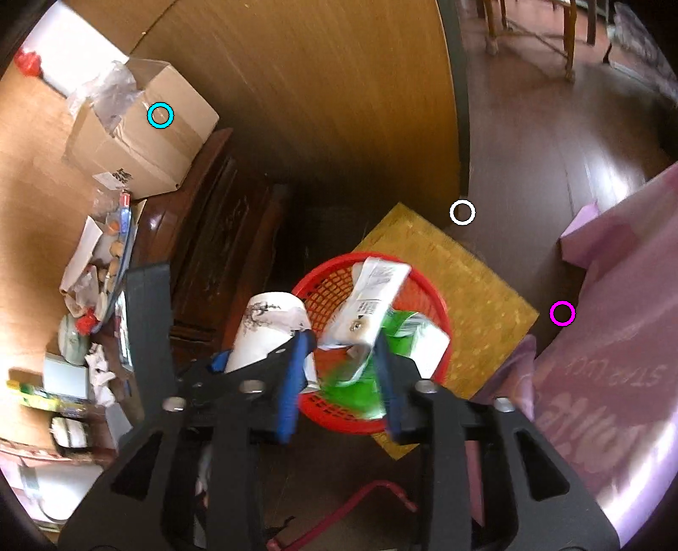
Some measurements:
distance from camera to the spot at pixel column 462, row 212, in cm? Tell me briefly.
Approximately 63.3 cm.
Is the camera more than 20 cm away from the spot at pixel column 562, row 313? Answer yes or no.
Yes
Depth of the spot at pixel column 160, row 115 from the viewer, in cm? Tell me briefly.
Roughly 30.3 cm from the viewpoint.
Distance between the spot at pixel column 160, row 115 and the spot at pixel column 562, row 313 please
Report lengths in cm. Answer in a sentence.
That's roughly 92.2 cm.
